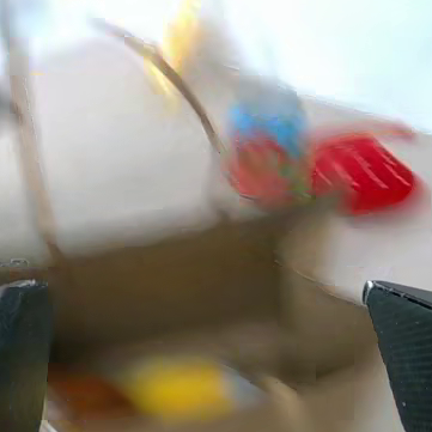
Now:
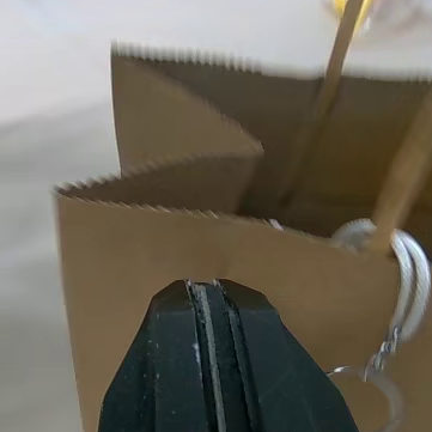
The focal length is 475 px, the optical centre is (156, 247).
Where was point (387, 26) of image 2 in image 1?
[211, 102]
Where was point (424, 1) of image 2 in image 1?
[238, 76]
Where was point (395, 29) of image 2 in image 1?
[217, 103]
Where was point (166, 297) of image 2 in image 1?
on the gripper
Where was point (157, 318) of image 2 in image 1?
on the gripper
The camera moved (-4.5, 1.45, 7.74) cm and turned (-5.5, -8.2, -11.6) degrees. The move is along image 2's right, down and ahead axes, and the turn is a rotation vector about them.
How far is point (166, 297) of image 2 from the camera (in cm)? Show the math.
In image 1: it moves with the camera, so can't triangulate
Depth ≈ 8.0 cm
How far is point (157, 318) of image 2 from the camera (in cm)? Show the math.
In image 1: it moves with the camera, so can't triangulate
Depth ≈ 7.3 cm
